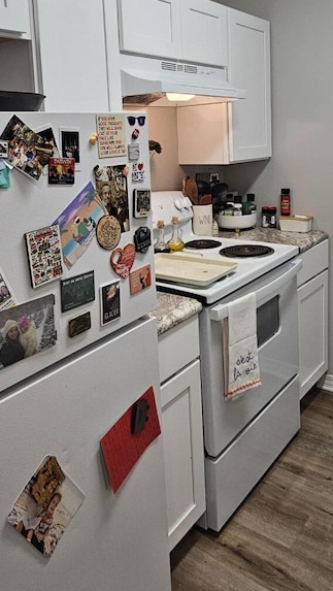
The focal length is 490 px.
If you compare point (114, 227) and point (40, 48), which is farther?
point (40, 48)

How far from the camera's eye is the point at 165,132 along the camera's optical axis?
8.35 feet

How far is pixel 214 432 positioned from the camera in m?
1.86

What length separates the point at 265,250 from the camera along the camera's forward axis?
225 cm

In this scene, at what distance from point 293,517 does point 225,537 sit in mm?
287

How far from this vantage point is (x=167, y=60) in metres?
1.90

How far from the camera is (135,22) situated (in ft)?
5.60

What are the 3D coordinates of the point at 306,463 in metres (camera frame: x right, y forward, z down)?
(0.62, 2.39, 0.71)

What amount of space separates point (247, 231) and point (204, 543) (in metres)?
1.46

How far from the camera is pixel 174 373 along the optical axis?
65.0 inches

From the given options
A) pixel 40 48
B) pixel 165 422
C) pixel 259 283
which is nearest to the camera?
pixel 40 48

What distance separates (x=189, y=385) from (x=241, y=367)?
25cm

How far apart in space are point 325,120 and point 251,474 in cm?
176

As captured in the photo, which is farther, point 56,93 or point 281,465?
point 281,465

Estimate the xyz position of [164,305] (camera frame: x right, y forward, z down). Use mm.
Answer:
(-8, 1674, 21)

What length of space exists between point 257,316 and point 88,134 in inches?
47.4

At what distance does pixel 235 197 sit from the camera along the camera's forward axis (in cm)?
278

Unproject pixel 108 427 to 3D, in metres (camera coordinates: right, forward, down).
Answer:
(-0.14, 1.22, 0.29)

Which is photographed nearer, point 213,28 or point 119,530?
point 119,530

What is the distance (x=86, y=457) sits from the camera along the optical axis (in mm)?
1165

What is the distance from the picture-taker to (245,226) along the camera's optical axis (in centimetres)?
270

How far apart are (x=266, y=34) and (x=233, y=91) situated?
2.23 feet

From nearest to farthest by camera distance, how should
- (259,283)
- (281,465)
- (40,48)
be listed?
(40,48)
(259,283)
(281,465)
